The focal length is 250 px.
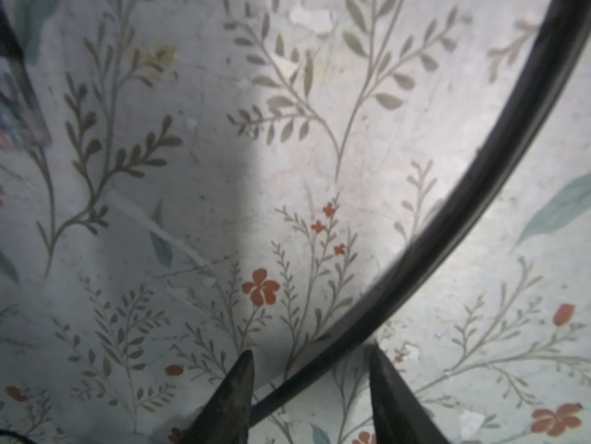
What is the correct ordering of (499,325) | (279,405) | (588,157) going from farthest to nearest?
1. (279,405)
2. (499,325)
3. (588,157)

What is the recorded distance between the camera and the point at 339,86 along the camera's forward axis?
0.06 m

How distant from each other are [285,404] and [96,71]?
0.13m

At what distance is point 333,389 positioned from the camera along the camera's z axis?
104mm

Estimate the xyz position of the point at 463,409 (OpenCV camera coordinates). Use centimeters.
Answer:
(6.8, 7.1, 9.6)

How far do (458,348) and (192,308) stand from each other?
0.331 ft

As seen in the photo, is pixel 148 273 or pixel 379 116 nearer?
pixel 379 116

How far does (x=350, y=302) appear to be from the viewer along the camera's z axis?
0.286 feet

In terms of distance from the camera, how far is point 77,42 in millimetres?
72

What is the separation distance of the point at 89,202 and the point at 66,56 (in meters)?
0.04

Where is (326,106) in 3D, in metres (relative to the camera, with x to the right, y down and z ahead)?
(0.009, -0.029, 0.066)

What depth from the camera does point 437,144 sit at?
65mm

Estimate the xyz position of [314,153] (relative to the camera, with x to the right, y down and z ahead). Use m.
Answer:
(0.006, -0.018, 0.071)

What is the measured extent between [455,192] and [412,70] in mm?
33

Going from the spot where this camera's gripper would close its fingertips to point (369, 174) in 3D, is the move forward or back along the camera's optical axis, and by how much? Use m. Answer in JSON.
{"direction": "back", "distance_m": 0.023}

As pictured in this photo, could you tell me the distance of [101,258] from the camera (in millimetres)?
99

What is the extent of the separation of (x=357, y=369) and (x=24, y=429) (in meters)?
0.20

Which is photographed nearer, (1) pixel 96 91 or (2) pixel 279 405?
(1) pixel 96 91

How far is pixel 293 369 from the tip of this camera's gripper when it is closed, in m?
0.01

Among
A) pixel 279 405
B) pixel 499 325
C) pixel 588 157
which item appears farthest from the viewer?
pixel 279 405

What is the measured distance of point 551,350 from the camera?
0.08m

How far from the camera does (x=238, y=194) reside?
8.0 centimetres

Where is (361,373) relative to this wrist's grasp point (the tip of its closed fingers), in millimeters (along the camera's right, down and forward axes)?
(21, 6, 4)

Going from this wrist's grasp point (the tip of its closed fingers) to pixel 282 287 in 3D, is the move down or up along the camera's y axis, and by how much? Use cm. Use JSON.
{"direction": "up", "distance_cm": 2.9}

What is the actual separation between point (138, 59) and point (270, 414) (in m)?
0.14

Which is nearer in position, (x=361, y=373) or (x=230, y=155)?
(x=230, y=155)

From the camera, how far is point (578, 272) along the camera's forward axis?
0.228ft
